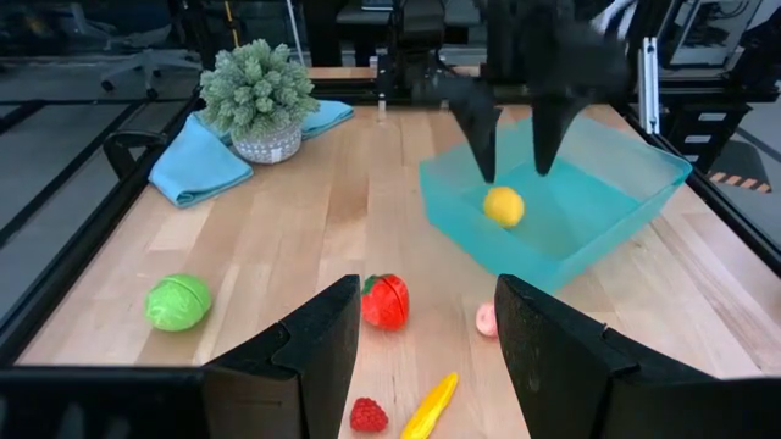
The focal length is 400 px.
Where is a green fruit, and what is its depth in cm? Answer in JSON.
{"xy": [179, 298], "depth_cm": 33.3}
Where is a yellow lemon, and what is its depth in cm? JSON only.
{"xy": [503, 203], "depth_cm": 42.7}
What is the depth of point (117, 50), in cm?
290.0
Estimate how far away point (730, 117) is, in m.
0.700
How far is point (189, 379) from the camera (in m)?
0.035
